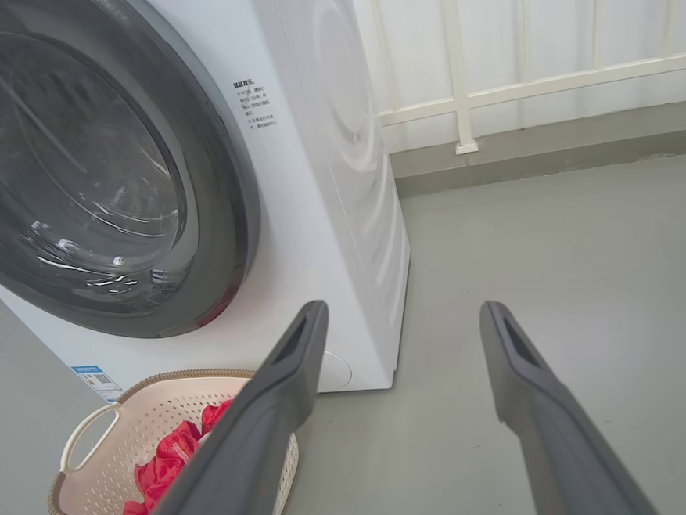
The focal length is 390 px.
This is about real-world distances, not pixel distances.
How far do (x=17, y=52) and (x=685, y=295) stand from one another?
104.4 cm

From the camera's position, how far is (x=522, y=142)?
126.1 cm

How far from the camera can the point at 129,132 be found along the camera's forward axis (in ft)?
1.634

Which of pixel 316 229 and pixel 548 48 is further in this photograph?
pixel 548 48

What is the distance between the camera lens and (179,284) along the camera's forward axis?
556mm

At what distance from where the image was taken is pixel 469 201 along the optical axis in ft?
3.945

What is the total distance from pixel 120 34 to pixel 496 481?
2.178ft

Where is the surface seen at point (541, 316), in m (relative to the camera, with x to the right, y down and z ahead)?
(0.390, 0.116, 0.703)

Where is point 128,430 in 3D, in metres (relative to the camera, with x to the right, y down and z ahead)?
(-0.348, 0.284, 0.648)

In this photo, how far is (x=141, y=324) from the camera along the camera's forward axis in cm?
60.8

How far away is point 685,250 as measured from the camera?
724 millimetres

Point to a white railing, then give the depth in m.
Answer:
[595,71], 1.137 m

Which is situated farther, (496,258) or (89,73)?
(496,258)

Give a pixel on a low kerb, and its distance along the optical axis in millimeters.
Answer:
[595, 145], 1099 millimeters

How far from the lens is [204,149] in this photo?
432 millimetres

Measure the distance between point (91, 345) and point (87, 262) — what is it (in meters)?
0.194

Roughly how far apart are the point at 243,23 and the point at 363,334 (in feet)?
1.332

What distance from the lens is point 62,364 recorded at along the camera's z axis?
110.1 centimetres

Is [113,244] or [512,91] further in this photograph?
[512,91]
